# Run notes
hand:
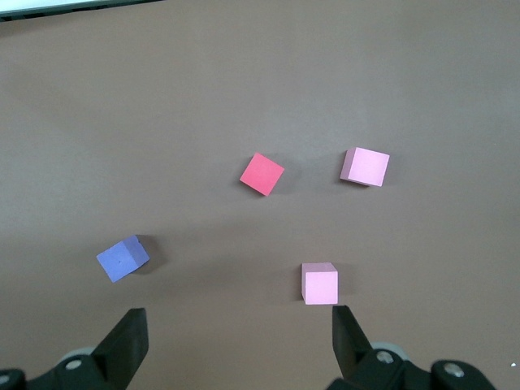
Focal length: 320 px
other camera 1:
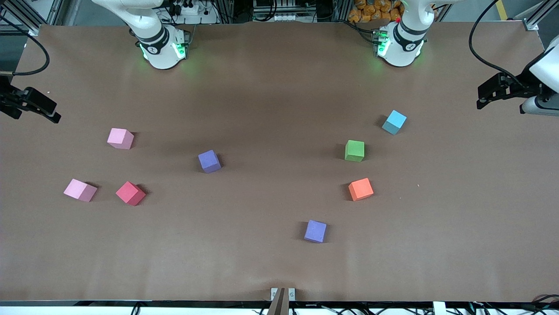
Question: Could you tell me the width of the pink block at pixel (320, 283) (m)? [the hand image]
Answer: I'd put it at 0.068 m.

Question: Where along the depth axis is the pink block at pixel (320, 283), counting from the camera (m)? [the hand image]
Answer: Somewhere near 0.584 m.

